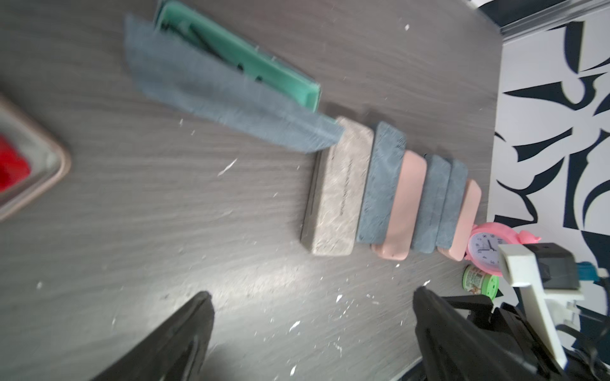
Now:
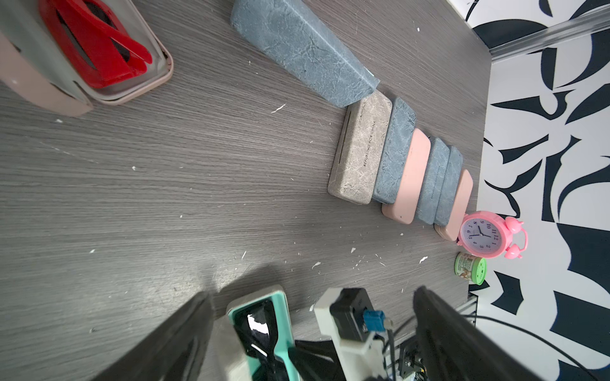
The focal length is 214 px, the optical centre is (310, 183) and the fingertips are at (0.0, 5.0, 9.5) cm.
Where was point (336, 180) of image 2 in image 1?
[308, 236]
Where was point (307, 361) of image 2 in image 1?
out of view
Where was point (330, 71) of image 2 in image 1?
[277, 127]
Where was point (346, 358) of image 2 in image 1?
out of view
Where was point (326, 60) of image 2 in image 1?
[267, 119]
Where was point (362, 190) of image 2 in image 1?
[341, 242]
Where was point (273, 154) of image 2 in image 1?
[227, 221]
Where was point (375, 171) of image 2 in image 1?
[356, 217]
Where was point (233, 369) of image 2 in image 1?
out of view
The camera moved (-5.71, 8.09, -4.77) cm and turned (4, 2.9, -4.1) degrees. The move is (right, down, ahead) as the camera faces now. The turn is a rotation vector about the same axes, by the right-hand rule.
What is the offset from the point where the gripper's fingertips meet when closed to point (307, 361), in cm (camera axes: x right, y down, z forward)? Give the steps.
Same point in image 1: out of view, so can't triangulate
Estimated depth ≈ 23.1 cm
Right of the camera ≈ -0.4 cm
Down from the camera ≈ 18.1 cm
From the fingertips = (right, down, depth) - fingertips = (-0.4, 18.1, 23.1) - (0.0, 5.0, 9.5) = (-0.4, 13.1, 13.6) cm
Between the fingers? no
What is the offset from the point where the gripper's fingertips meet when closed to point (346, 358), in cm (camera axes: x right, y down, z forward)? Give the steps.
Same point in image 1: out of view, so can't triangulate
Estimated depth ≈ 19.0 cm
Right of the camera ≈ 3.2 cm
Down from the camera ≈ 14.7 cm
From the fingertips = (right, down, depth) - fingertips = (3.2, 14.7, 19.0) - (0.0, 5.0, 9.5) = (3.2, 9.7, 9.5) cm
Between the fingers? no
